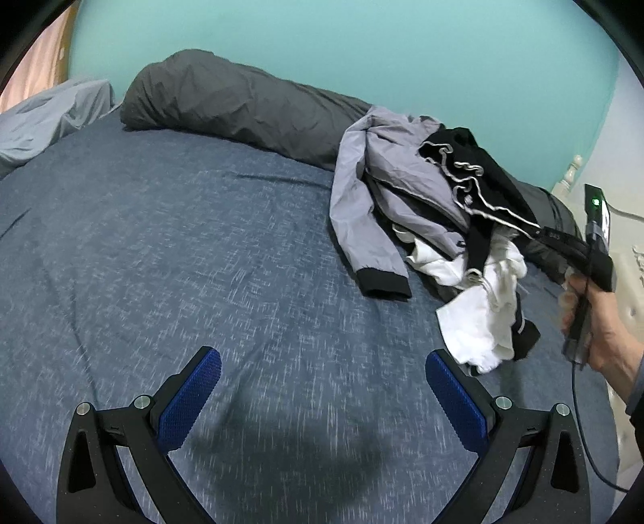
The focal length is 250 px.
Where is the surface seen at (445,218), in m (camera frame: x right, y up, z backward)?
(0.211, 0.100, -0.384)

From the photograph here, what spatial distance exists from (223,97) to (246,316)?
0.518 m

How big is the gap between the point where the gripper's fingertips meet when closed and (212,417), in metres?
0.130

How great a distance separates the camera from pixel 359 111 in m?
0.550

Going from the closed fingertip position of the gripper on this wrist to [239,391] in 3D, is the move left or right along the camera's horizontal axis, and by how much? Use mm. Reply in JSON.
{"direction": "left", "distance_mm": 74}

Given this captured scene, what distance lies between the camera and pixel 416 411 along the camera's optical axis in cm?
23.4

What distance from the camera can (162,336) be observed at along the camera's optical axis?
197 millimetres

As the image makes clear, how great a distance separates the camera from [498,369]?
31.7cm

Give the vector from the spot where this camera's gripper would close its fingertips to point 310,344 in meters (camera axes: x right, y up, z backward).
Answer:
(-0.013, -0.037, -0.123)

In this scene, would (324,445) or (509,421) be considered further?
(324,445)

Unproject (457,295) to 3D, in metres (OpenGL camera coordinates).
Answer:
(0.225, -0.032, -0.372)

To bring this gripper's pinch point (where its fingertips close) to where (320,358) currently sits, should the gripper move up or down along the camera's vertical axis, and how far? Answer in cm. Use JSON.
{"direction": "down", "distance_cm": 5.0}

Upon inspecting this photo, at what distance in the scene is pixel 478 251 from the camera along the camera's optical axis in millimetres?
343

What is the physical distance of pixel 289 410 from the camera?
0.647 ft

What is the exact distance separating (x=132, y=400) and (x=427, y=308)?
39.7 cm

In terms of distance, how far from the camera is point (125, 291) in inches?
8.12

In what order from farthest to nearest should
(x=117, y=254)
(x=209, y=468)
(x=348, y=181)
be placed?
(x=348, y=181), (x=117, y=254), (x=209, y=468)

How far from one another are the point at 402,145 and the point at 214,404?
521mm

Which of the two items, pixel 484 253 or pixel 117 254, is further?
pixel 484 253

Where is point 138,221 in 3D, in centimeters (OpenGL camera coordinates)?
(-26.2, 7.7, -27.1)

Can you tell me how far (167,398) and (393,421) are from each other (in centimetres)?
22.8

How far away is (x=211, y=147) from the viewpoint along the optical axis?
1.524 feet

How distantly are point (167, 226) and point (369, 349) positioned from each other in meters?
0.310

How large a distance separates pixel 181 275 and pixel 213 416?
16.0 centimetres

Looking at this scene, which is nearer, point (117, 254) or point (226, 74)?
point (117, 254)

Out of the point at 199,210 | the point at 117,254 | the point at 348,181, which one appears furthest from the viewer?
the point at 348,181

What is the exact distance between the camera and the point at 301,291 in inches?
11.74
